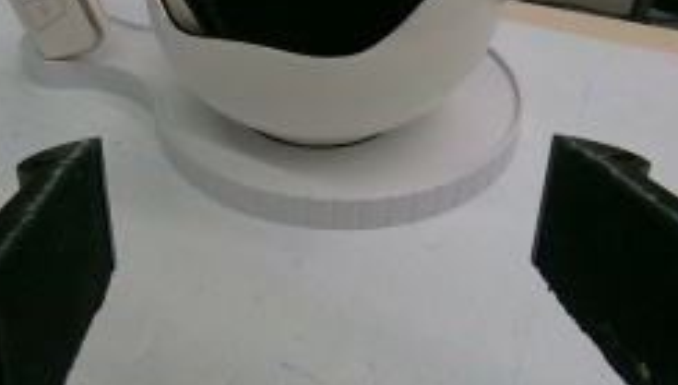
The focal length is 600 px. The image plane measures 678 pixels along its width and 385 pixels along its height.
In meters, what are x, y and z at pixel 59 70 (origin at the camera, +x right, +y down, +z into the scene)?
(-0.141, -0.062, 0.291)

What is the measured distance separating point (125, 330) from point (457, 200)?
0.13 m

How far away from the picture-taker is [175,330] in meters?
0.19

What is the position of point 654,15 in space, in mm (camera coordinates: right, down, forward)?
(887, -501, 1813)

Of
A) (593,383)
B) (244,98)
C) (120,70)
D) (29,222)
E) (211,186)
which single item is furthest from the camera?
(120,70)

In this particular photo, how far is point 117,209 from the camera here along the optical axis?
23.0 cm

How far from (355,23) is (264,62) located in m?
0.03

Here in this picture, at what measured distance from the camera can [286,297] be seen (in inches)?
7.97

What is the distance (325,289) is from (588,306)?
0.371 feet

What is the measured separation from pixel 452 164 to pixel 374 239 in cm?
4.4

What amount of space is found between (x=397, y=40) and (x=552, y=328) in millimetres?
104

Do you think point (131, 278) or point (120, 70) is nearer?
point (131, 278)

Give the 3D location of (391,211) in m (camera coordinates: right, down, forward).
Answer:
(0.019, 0.007, 0.227)

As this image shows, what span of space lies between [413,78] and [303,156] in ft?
0.19

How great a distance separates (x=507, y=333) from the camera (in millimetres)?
196

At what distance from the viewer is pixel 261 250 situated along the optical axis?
0.715ft

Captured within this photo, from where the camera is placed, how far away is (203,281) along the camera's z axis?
0.674 feet

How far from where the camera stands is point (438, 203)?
0.766ft

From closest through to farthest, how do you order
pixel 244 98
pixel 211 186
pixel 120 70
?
pixel 244 98 < pixel 211 186 < pixel 120 70

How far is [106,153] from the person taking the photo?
25.7 cm

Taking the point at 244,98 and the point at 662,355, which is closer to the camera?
the point at 662,355

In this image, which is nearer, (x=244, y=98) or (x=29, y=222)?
(x=29, y=222)

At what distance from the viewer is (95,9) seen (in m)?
0.29
